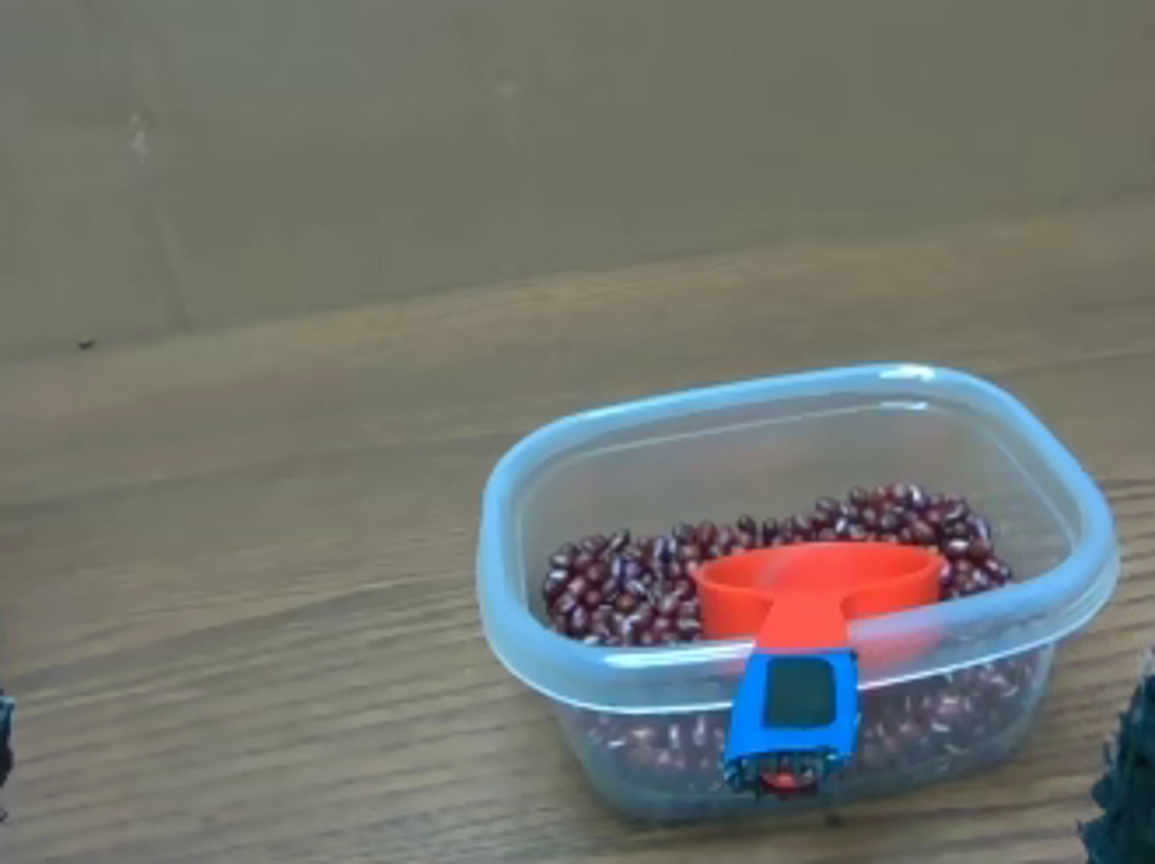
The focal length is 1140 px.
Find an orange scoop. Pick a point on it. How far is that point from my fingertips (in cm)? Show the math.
Where the fingertips would meet: at (566, 729), depth: about 9.5 cm
Orange scoop: at (813, 599), depth: about 27.1 cm
Ahead = object depth - fingertip depth = 27.1 - 9.5 = 17.6 cm
Right of the fingertips: about 5.9 cm
Down from the fingertips: about 3.4 cm
Total distance = sqrt(ahead^2 + right^2 + down^2) = sqrt(17.6^2 + 5.9^2 + 3.4^2) = 18.9 cm
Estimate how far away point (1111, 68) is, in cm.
60.3
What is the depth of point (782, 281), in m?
0.593
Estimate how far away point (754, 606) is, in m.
0.282
